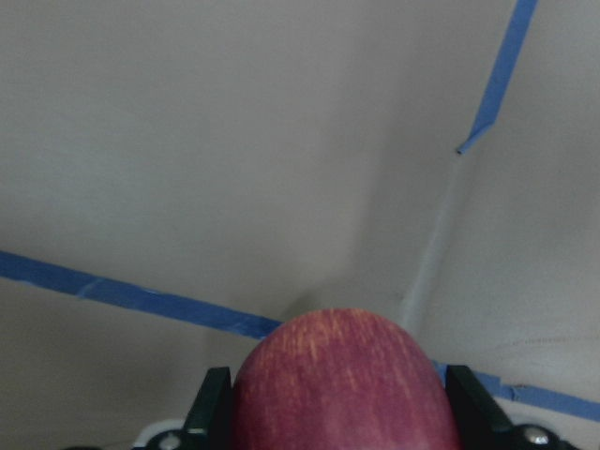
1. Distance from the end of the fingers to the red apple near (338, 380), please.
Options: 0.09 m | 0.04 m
0.04 m
